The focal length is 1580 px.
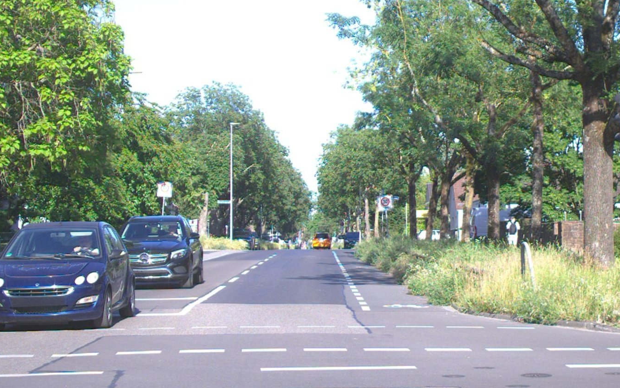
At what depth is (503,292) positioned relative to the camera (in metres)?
24.4

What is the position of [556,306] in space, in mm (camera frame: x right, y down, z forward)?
(3454, 1564, 22069)

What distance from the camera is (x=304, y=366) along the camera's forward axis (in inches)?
608

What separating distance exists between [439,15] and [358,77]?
34.2ft

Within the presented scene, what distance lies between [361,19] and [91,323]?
24.9 metres

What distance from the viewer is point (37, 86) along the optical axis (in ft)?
139

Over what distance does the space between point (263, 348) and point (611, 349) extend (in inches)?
153

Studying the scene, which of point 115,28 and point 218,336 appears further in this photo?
point 115,28

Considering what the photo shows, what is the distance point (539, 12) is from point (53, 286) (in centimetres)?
1242

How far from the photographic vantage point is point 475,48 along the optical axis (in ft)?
148

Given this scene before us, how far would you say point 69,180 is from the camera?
5503 cm

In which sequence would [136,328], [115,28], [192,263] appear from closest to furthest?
[136,328] → [192,263] → [115,28]

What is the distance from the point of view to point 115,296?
21.2 meters

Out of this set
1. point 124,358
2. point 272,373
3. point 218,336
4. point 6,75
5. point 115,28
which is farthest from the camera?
point 115,28

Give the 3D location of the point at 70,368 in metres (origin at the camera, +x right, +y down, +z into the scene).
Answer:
(-2.36, 1.71, 15.60)

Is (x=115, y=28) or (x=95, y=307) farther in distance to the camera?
(x=115, y=28)

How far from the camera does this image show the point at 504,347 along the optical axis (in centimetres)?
1781

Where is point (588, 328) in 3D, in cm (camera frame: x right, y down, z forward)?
(376, 180, 2124)

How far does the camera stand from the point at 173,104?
239 feet

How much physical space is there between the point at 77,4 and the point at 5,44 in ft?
6.91

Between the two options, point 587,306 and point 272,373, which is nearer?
point 272,373

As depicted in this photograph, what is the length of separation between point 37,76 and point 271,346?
27416mm

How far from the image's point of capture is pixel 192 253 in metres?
34.2
